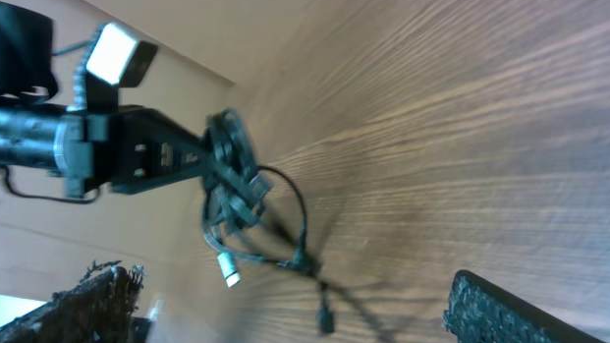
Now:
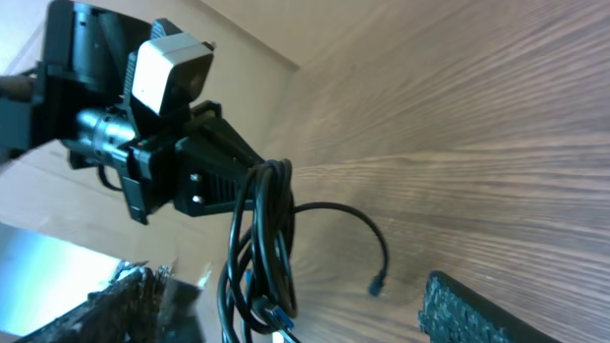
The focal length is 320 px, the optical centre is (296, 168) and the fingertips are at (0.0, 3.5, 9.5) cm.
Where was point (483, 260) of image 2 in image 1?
[396, 210]
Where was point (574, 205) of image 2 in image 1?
[456, 144]
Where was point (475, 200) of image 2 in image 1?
[386, 161]
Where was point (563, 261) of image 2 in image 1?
[453, 191]
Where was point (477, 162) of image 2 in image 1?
[385, 129]
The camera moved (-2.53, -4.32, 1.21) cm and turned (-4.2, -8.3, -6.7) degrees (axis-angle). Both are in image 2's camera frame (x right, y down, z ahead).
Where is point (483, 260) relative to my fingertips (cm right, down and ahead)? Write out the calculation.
Same point in image 1: (396, 210)
Lens distortion: small
Corrected for the turn = (396, 210) rotated by (4.2, 8.3, 6.7) degrees = (444, 203)
Shift in y = 203 − 260 = -57 px
Pixels from centre = 203 − 168 = 35 px
Depth = (focal length × move down − pixels from centre × move ahead) ÷ shift = (320 × (-4.32) − 35 × 1.21) ÷ (-57) = (-1382.4 − 42.35) ÷ (-57) = -1424.75 ÷ (-57) = 25.0 cm
Right of the camera ≈ 14.8 cm
Down from the camera ≈ 7.3 cm
Offset = (right, down, depth) − fingertips = (14.8, 7.3, 25.0) − (0.0, 3.5, 9.5) = (14.8, 3.8, 15.5) cm
Would closing now pinch that exact spot? no
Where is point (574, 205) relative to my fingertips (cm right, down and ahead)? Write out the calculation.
Same point in image 1: (456, 144)
Lens distortion: small
Corrected for the turn = (456, 144) rotated by (4.2, 8.3, 6.7) degrees = (524, 141)
Shift in y = 141 − 205 = -64 px
Pixels from centre = 141 − 168 = -27 px
Depth = (focal length × move down − pixels from centre × move ahead) ÷ shift = (320 × (-4.32) − (-27) × 1.21) ÷ (-64) = (-1382.4 − (-32.67)) ÷ (-64) = -1349.73 ÷ (-64) = 21.1 cm
Right of the camera ≈ 18.6 cm
Down from the camera ≈ 2.5 cm
Offset = (right, down, depth) − fingertips = (18.6, 2.5, 21.1) − (0.0, 3.5, 9.5) = (18.6, -1.0, 11.6) cm
Would closing now pinch that exact spot? no
